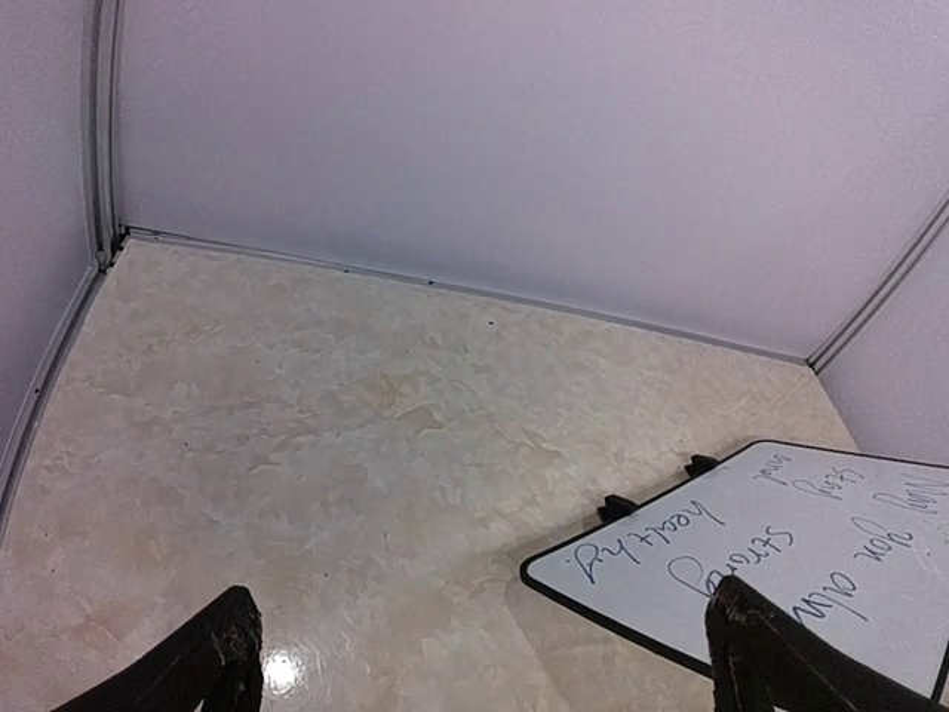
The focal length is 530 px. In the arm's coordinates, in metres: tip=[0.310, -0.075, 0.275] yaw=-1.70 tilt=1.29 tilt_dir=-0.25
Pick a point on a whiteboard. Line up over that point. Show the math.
Whiteboard: at (838, 534)
Where the gripper would land: below the image
Error right in the image: about 0.348 m
Error up in the image: about 0.103 m
Image right, in the arm's axes = (cos(yaw), sin(yaw)) = (cos(-1.70), sin(-1.70)) = (-0.129, -0.992)
Image up, in the arm's axes = (-sin(yaw), cos(yaw)) = (0.992, -0.129)
Move = error right * image right + error up * image up = 0.348 * (-0.129, -0.992) + 0.103 * (0.992, -0.129) = (0.057, -0.359) m
Target = tip + move = (0.310, -0.075) + (0.057, -0.359) = (0.367, -0.434) m
Distance to move = sqrt(0.057^2 + (-0.359)^2) = 0.363 m
Lined up already (within 0.02 m)? 0.363 >= 0.02, so no
